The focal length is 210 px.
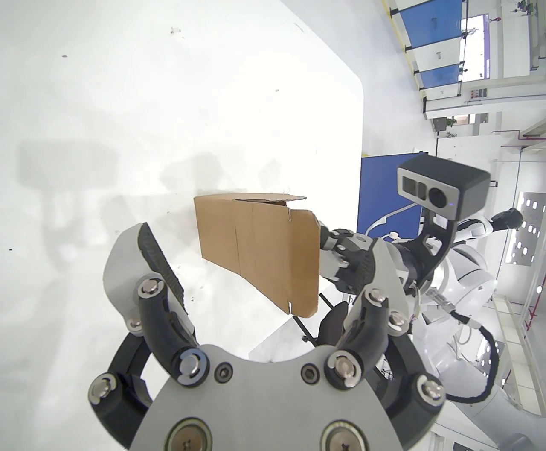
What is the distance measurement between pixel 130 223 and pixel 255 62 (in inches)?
11.12

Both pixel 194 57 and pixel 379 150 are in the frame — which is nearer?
pixel 194 57

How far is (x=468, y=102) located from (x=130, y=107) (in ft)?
23.95

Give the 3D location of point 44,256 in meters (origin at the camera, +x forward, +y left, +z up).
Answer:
(0.152, 0.178, -0.021)

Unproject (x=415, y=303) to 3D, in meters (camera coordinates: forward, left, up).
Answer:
(0.216, -0.164, -0.079)

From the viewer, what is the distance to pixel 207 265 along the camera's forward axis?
27.4 centimetres

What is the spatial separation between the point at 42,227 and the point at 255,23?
1.196ft

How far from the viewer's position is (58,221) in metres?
0.16

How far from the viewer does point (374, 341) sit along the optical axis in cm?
6.8

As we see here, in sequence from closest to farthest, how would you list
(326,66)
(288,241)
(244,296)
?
(288,241) → (244,296) → (326,66)

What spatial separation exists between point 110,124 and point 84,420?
292mm

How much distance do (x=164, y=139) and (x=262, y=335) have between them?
35.6 cm

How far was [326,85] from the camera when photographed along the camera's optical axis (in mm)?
441

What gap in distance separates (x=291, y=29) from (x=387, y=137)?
3.88m

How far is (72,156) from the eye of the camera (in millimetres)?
157

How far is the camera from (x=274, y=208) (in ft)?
0.49

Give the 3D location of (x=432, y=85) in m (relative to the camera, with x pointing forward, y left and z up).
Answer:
(4.377, -3.864, 3.370)

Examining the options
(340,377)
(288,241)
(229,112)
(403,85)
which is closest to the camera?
(340,377)

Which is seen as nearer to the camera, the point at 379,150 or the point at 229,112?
the point at 229,112

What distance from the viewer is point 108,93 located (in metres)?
0.17

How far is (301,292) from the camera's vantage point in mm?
153

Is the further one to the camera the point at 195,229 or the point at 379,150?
the point at 379,150

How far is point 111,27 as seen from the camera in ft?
0.53
